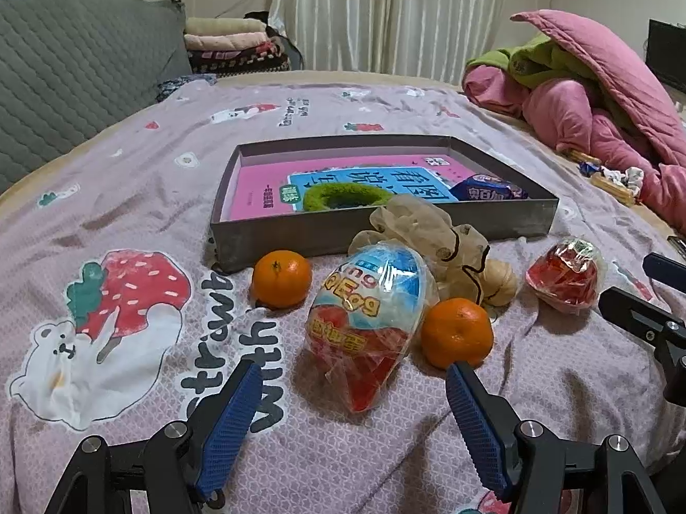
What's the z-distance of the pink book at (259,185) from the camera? 321 mm
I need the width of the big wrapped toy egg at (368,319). 46 mm
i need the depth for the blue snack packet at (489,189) 263 mm
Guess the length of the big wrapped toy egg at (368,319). 71 mm
